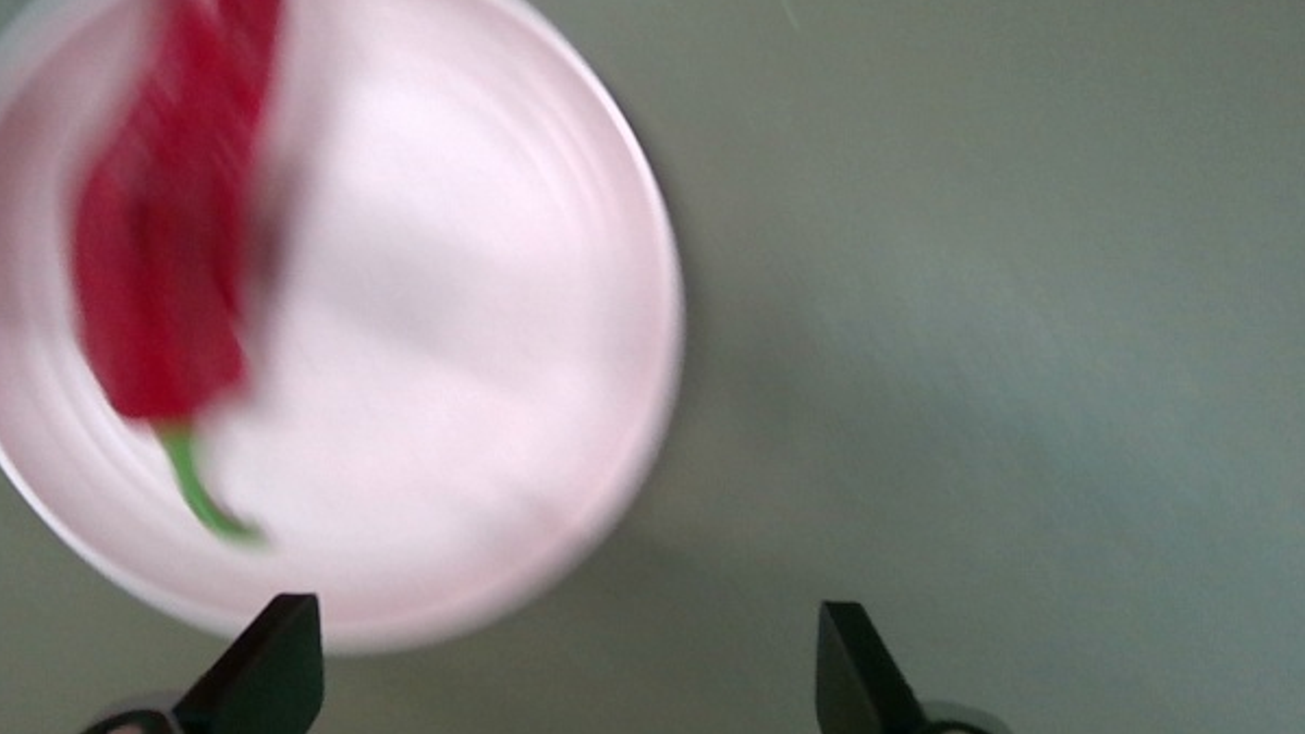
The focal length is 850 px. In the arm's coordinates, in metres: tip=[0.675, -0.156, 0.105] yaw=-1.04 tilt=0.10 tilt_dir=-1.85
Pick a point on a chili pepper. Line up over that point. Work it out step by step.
Chili pepper: pixel (177, 199)
Where the gripper would land: (568, 496)
Error right in the image ≈ -0.090 m
Error up in the image ≈ 0.088 m
Image right, in the arm's axes = (cos(yaw), sin(yaw)) = (cos(-1.04), sin(-1.04)) = (0.506, -0.862)
Image up, in the arm's axes = (-sin(yaw), cos(yaw)) = (0.862, 0.506)
Move = error right · image right + error up · image up = -0.090 · (0.506, -0.862) + 0.088 · (0.862, 0.506) = (0.030, 0.122) m
Goal = tip + move = (0.675, -0.156) + (0.030, 0.122) = (0.705, -0.034) m
Length of the move = √(0.030² + 0.122²) = 0.126 m
Lined up before the move (within 0.02 m)? 0.126 ≥ 0.02, so no
